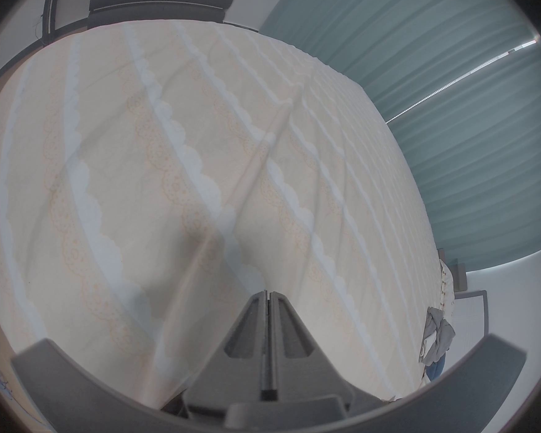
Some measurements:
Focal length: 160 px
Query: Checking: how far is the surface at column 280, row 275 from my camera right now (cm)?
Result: 12.3 centimeters
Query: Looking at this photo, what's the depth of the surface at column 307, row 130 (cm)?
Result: 20.1 centimeters
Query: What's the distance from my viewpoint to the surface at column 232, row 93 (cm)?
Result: 14.6 centimeters
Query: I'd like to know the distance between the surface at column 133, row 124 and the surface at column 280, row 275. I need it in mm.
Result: 166 millimeters
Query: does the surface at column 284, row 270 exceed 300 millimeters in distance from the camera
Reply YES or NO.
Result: NO
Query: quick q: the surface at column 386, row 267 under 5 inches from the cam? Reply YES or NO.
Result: NO
